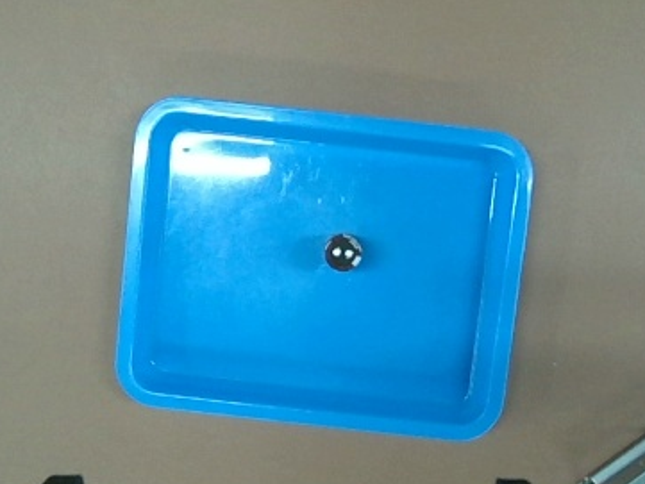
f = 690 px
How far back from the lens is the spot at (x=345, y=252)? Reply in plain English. Along the camera's viewing axis, the spot at (x=345, y=252) is 55.6cm out.
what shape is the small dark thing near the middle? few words Round from above
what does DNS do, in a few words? Maps domain names to IP addresses
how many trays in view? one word One
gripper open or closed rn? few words Looks open, tips far apart
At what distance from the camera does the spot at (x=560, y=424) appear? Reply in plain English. Along the camera's viewing axis, the spot at (x=560, y=424) is 61.6cm out.
